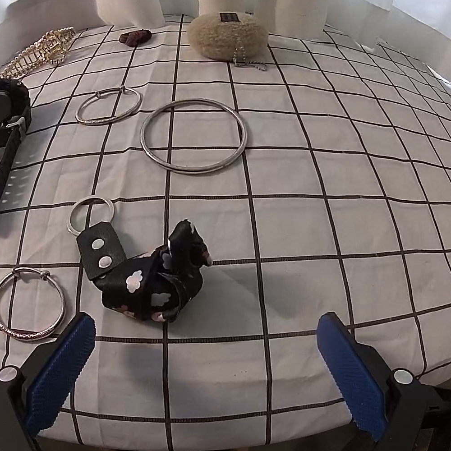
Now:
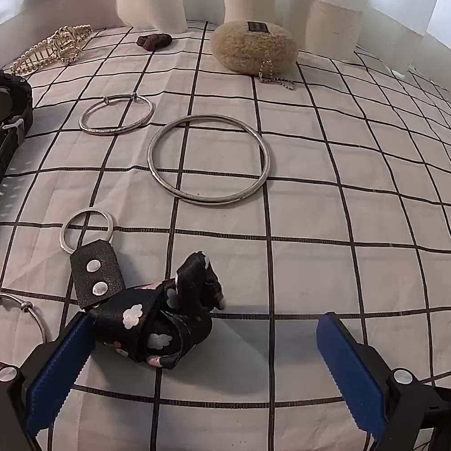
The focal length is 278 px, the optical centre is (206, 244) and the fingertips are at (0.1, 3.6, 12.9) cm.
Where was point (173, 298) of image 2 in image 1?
[168, 261]
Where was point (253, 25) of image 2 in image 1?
[224, 16]
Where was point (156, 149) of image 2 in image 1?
[147, 132]
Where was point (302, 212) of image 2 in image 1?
[278, 173]
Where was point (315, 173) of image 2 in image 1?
[288, 141]
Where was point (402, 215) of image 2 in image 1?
[371, 171]
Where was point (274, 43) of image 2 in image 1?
[244, 31]
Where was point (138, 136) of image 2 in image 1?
[130, 122]
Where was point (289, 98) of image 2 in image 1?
[262, 78]
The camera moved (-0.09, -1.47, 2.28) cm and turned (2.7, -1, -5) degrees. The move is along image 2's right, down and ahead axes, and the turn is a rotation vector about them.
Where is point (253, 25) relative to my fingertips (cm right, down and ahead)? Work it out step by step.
In image 1: (224, 16)
Lens distortion: too large to triangulate
Depth by eye ≈ 17.5 cm
Right of the camera ≈ 3.9 cm
Down from the camera ≈ -18.2 cm
From the fingertips = (right, down, depth) - fingertips = (3.9, -18.2, 17.5) - (0.1, 3.6, 12.9) = (3.8, -21.8, 4.6) cm
Is that point where the fingertips would close? no
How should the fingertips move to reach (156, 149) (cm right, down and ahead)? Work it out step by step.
In image 1: (147, 132)
Lens distortion: too large to triangulate
Depth by eye ≈ 15.8 cm
Right of the camera ≈ -3.0 cm
Down from the camera ≈ -5.8 cm
From the fingertips = (right, down, depth) - fingertips = (-3.0, -5.8, 15.8) - (0.1, 3.6, 12.9) = (-3.1, -9.4, 2.9) cm
Is that point where the fingertips would close? no
